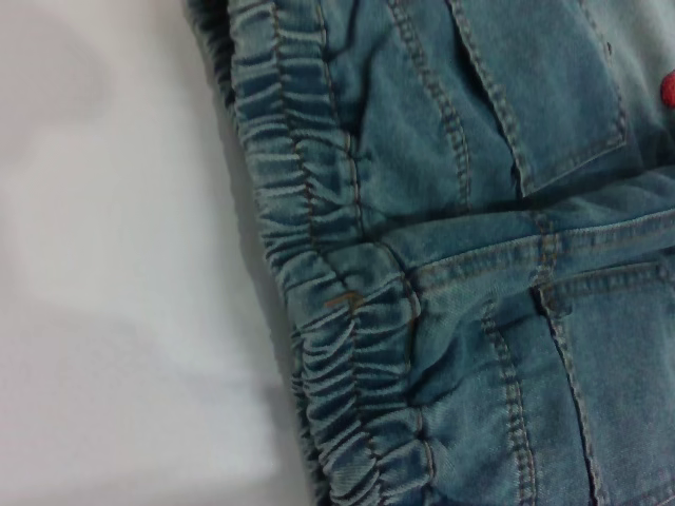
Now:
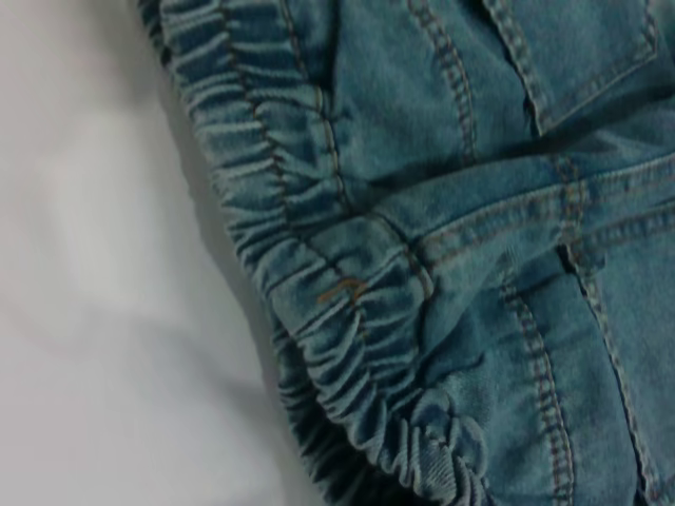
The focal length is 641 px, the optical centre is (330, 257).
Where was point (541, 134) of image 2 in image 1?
[524, 196]
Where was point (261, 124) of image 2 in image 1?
[298, 157]
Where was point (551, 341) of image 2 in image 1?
[521, 371]
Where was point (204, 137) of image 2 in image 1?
[253, 162]
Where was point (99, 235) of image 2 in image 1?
[159, 236]
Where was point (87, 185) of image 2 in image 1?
[154, 193]
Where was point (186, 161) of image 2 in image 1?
[233, 184]
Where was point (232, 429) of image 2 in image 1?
[248, 414]
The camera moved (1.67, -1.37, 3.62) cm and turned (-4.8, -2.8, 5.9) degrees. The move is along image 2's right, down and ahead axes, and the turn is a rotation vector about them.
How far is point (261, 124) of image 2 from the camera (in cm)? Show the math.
Match in image 1: (298, 157)
Lens distortion: small
Without the rotation = (298, 157) rotated by (4.8, 2.8, -5.9) degrees = (316, 104)
Parallax in x = 316 − 261 = 55 px
Pixels from centre = 316 − 330 = -14 px
Depth = (focal length × move right − pixels from centre × move ahead) / parallax = (641 × 1.67 − (-14) × 3.62) / 55 = (1070.47 − (-50.68)) / 55 = 1121.15 / 55 = 20.4 cm
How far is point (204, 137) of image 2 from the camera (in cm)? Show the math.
Match in image 1: (253, 162)
Lens distortion: small
Without the rotation = (253, 162) rotated by (4.8, 2.8, -5.9) degrees = (271, 114)
Parallax in x = 271 − 204 = 67 px
Pixels from centre = 271 − 330 = -59 px
Depth = (focal length × move right − pixels from centre × move ahead) / parallax = (641 × 1.67 − (-59) × 3.62) / 67 = (1070.47 − (-213.58)) / 67 = 1284.05 / 67 = 19.2 cm
